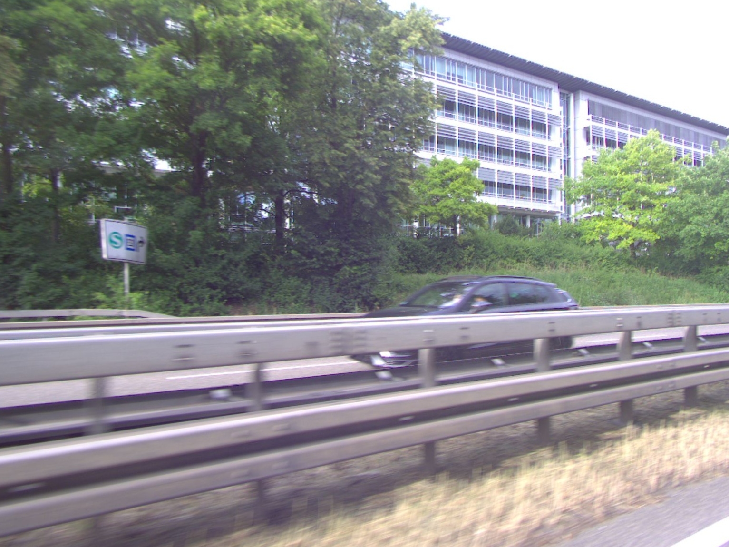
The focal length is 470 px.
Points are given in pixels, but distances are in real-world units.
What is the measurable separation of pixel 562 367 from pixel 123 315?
402 inches

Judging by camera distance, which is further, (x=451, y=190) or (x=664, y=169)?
(x=664, y=169)

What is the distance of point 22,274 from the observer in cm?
1226

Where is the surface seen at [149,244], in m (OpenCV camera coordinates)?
(-6.81, -0.90, 14.53)

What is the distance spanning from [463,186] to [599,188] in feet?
58.0

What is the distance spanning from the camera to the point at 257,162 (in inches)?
582

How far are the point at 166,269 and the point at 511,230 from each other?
2736 cm

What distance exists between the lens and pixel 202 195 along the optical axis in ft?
50.7

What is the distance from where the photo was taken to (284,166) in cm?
1581

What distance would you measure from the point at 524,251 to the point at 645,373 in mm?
30309

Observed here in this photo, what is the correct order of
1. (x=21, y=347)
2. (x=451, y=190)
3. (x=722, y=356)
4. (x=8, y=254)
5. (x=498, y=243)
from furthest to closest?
(x=498, y=243), (x=451, y=190), (x=8, y=254), (x=21, y=347), (x=722, y=356)

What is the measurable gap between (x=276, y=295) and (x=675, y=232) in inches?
1345

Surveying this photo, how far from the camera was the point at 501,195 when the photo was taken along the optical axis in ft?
163

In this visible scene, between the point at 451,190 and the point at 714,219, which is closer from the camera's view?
the point at 451,190

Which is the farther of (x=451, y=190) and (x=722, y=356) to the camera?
(x=451, y=190)

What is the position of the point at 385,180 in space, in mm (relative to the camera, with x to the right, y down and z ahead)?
(769, -3328, 17488)

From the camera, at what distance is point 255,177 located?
15.2 m

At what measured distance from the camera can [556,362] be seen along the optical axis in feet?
14.8

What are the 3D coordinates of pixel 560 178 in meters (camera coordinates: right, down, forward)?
(21.80, -10.22, 53.41)

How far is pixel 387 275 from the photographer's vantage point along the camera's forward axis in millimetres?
21591

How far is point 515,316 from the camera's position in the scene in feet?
12.4

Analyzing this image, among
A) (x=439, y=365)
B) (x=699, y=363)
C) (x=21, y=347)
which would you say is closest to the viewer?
(x=699, y=363)

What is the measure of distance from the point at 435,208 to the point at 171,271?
1889cm
